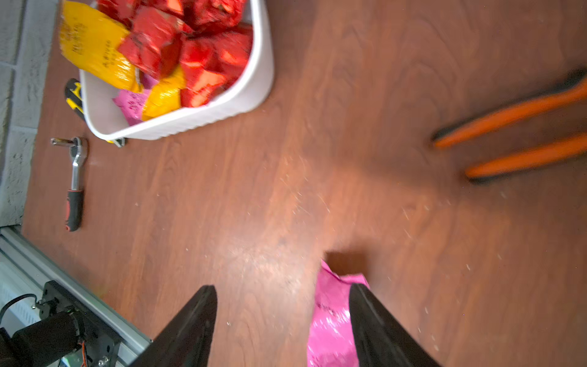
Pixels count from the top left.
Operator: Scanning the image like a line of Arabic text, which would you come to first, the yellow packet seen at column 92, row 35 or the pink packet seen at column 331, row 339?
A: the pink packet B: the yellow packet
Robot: A
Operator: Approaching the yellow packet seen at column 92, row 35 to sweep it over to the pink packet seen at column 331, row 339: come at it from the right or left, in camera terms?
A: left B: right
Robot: A
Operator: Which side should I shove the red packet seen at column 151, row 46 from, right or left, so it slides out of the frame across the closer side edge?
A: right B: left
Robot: A
